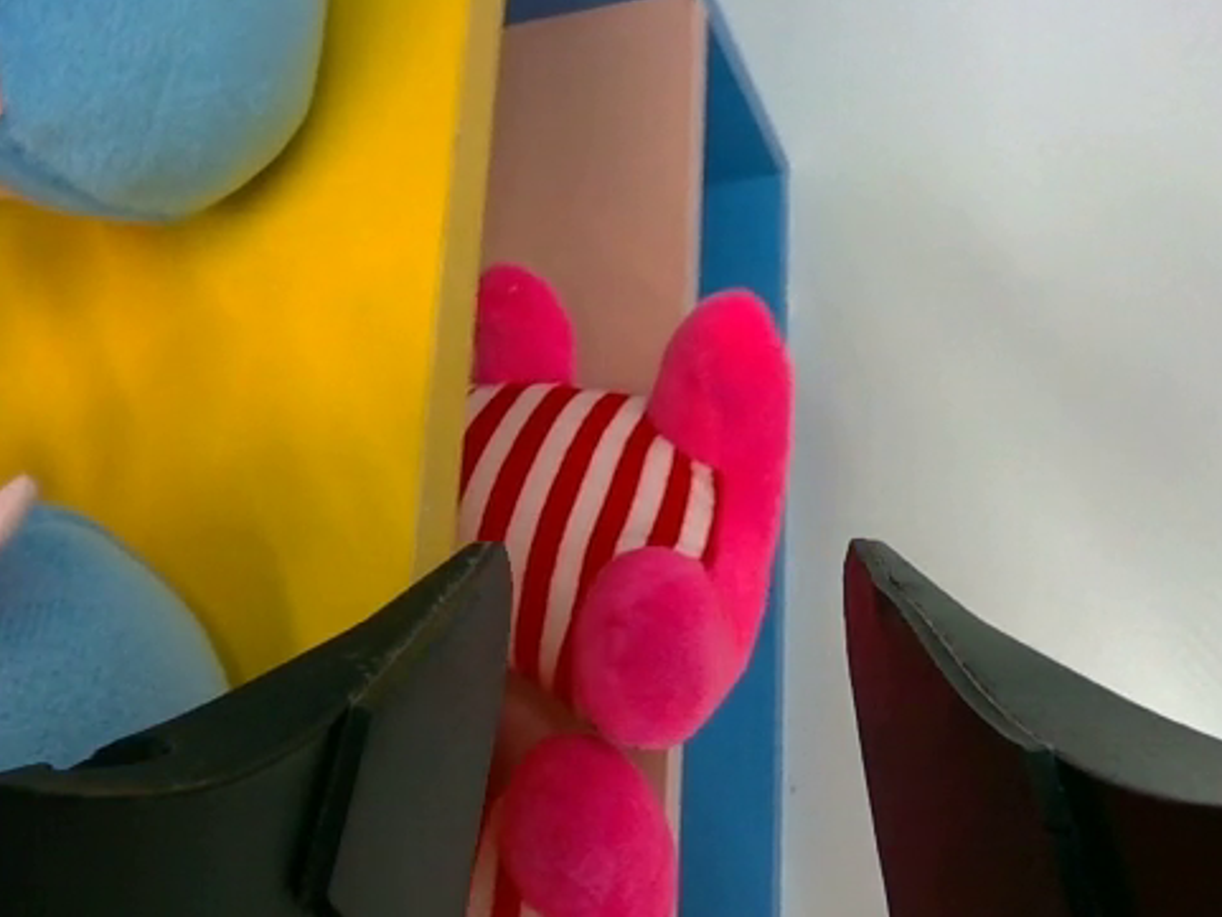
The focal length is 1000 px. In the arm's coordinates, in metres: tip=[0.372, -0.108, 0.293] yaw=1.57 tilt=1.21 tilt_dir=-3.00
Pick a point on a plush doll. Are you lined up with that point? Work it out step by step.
Plush doll: pixel (85, 8)
Going straight down, the gripper lands at: (912, 688)
Error right in the picture ~ -0.069 m
Error up in the picture ~ 0.076 m
Picture right, in the arm's axes = (cos(yaw), sin(yaw)) = (cos(1.57), sin(1.57)) = (0.001, 1.000)
Picture up, in the arm's axes = (-sin(yaw), cos(yaw)) = (-1.000, 0.001)
Move = error right * picture right + error up * picture up = -0.069 * (0.001, 1.000) + 0.076 * (-1.000, 0.001) = (-0.076, -0.069) m
New position = tip + move = (0.372, -0.108) + (-0.076, -0.069) = (0.296, -0.177) m
Length of the move = sqrt((-0.076)**2 + (-0.069)**2) = 0.103 m
Lined up (within 0.02 m)? 0.103 >= 0.02, so no
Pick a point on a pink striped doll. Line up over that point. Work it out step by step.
Pink striped doll: pixel (633, 509)
Going straight down, the gripper lands at: (912, 688)
Error right in the picture ~ -0.036 m
Error up in the picture ~ 0.029 m
Picture right, in the arm's axes = (cos(yaw), sin(yaw)) = (cos(1.57), sin(1.57)) = (0.001, 1.000)
Picture up, in the arm's axes = (-sin(yaw), cos(yaw)) = (-1.000, 0.001)
Move = error right * picture right + error up * picture up = -0.036 * (0.001, 1.000) + 0.029 * (-1.000, 0.001) = (-0.029, -0.036) m
New position = tip + move = (0.372, -0.108) + (-0.029, -0.036) = (0.343, -0.144) m
Length of the move = sqrt((-0.029)**2 + (-0.036)**2) = 0.046 m
Lined up before the move (within 0.02 m)? 0.046 >= 0.02, so no
